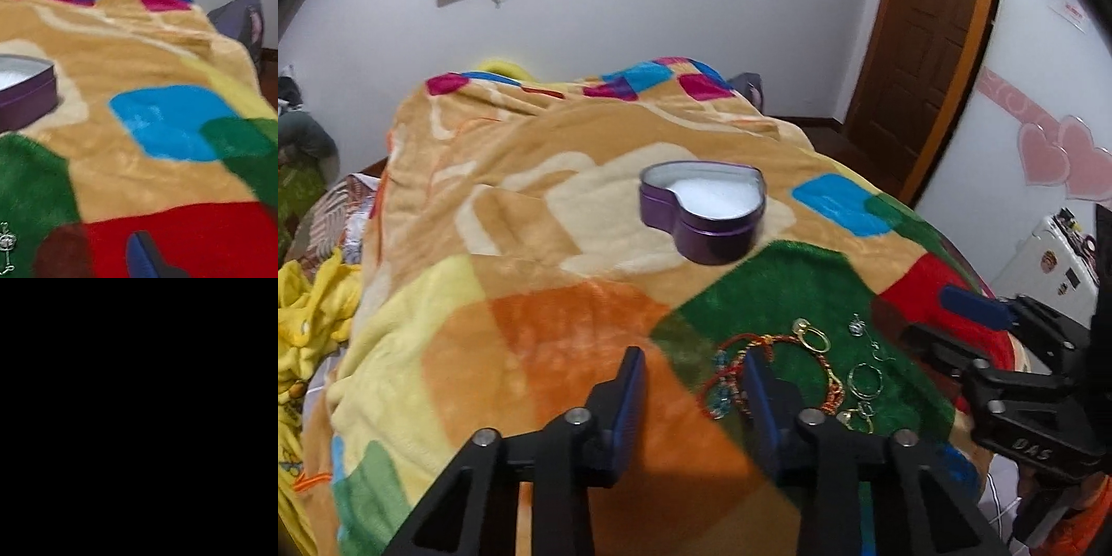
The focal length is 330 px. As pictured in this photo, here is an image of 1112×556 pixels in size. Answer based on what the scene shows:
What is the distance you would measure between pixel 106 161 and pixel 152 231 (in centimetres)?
6.0

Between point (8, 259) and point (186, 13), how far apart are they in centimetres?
61.6

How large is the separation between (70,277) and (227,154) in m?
0.14

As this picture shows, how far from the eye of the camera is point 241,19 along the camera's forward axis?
4.253 feet

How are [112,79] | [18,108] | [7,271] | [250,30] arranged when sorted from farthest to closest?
[250,30] > [112,79] > [18,108] > [7,271]

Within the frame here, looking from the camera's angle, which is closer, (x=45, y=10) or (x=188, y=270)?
(x=188, y=270)

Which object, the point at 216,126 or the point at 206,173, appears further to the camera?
the point at 216,126

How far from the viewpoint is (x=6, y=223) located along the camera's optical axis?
0.15 m

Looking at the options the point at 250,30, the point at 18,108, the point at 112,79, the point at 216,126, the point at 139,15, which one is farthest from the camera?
the point at 250,30

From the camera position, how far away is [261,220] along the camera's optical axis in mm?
172

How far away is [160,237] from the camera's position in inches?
6.14

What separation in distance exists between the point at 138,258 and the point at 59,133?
136 millimetres

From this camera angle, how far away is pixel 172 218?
165mm

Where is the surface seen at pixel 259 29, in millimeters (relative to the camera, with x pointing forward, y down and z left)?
(1298, -460, -544)

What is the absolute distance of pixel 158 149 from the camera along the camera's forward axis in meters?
0.22

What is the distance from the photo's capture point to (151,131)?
23.3 cm

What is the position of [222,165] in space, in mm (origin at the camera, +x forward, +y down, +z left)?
(209, 16, -55)

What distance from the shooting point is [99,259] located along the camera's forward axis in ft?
0.47

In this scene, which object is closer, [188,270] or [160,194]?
[188,270]

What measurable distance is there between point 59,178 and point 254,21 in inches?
52.63

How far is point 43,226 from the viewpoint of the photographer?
15.6 cm

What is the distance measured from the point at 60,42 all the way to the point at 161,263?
0.29 meters

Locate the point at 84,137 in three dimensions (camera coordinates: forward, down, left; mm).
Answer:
(220, -1, 37)
